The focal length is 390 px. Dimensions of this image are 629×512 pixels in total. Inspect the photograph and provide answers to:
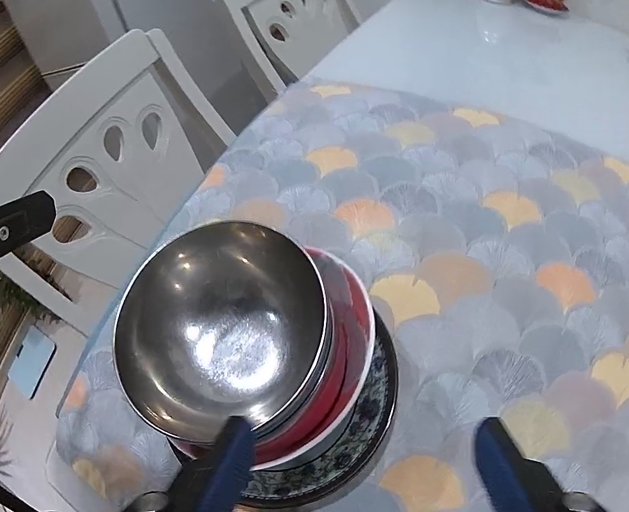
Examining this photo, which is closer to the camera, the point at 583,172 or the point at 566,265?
the point at 566,265

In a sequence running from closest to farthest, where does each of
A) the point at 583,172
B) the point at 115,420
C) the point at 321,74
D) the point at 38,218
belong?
the point at 38,218
the point at 115,420
the point at 583,172
the point at 321,74

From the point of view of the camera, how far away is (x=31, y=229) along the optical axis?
13.0cm

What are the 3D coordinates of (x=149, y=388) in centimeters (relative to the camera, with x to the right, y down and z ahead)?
(-8.6, 6.4, 17.9)

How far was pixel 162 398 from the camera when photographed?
17.8 cm

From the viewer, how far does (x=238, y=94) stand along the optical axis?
50.56 inches

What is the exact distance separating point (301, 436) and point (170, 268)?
116 millimetres

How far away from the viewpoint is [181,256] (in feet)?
0.694

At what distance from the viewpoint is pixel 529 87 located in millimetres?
478

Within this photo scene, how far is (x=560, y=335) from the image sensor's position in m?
0.260

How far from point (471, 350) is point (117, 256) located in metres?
0.432

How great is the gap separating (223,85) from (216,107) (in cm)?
7.8

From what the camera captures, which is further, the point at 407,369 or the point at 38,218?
the point at 407,369

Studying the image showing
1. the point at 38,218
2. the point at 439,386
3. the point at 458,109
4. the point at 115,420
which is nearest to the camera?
the point at 38,218

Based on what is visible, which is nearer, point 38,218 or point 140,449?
point 38,218

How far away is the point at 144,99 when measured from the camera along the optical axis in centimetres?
47.0

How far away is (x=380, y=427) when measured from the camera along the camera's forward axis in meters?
0.227

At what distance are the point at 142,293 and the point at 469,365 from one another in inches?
8.92

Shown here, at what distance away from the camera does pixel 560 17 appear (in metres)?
0.674

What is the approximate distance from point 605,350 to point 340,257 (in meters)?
0.240

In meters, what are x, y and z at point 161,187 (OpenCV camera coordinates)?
(-0.214, -0.101, 0.512)

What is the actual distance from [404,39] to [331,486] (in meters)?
0.669

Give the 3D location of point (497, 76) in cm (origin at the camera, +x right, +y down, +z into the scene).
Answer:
(26.2, -28.3, 50.0)
